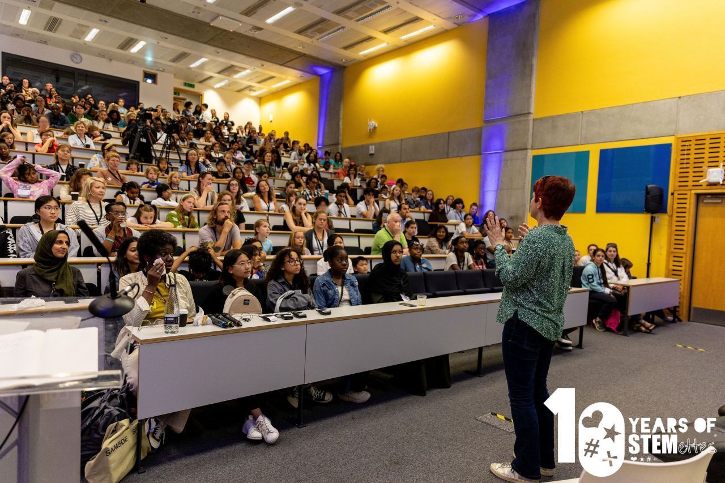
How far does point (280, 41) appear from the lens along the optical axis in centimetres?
1162

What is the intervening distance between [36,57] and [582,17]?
14.1 m

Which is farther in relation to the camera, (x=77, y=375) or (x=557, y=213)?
(x=557, y=213)

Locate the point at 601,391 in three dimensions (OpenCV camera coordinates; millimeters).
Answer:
(1921, 1208, 3623)

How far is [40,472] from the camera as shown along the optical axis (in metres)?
1.11

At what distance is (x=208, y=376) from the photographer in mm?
2412

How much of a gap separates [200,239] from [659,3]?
7.87 meters

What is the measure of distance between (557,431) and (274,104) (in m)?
15.9

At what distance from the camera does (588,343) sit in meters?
5.27

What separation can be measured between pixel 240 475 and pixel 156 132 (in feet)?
28.9

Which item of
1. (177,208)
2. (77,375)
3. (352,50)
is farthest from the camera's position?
(352,50)

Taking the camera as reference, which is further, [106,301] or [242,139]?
[242,139]

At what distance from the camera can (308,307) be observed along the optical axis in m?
3.34

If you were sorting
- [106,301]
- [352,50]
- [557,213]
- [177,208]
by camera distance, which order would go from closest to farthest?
[106,301] → [557,213] → [177,208] → [352,50]

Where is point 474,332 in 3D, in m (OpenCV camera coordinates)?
(0.94, 0.77, 3.78)

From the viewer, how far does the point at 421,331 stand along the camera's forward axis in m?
3.38

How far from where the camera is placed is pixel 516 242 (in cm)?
868

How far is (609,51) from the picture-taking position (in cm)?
779

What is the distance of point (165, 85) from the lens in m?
15.2

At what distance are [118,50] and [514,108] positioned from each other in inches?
449

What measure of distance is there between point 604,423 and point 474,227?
584 centimetres

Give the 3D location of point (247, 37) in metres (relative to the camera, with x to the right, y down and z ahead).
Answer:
(-2.93, -5.19, 11.45)

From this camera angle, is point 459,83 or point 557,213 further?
point 459,83
